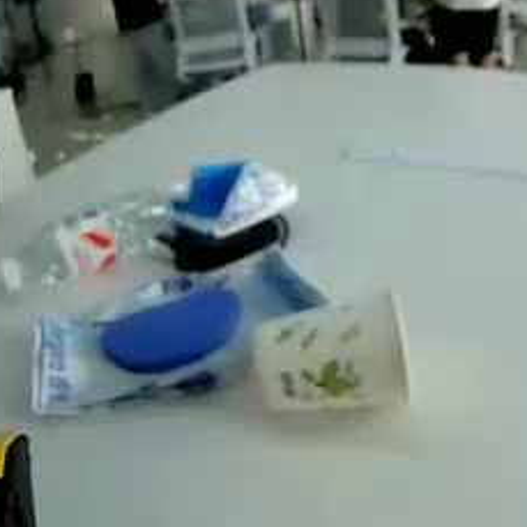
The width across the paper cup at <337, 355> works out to 56 mm.
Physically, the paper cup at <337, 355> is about 79 mm in length.
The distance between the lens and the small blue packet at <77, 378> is 301 mm.
